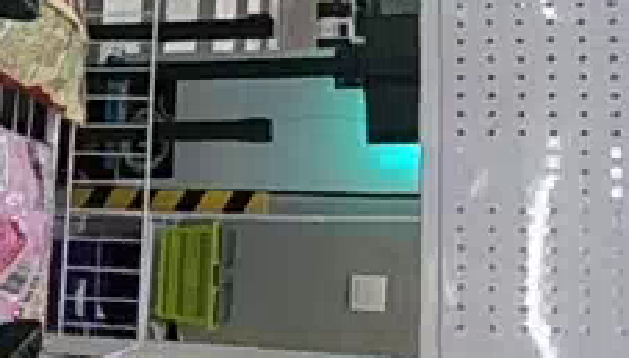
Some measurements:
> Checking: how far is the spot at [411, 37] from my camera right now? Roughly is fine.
Depth: 152 cm.
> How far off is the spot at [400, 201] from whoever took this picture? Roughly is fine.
It's 220 cm away.
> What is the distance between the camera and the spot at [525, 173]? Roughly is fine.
I'd say 51 cm.
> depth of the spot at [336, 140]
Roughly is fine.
Looks like 227 cm.
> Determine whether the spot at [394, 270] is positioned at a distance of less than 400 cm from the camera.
Yes
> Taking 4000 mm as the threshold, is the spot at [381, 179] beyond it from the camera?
No
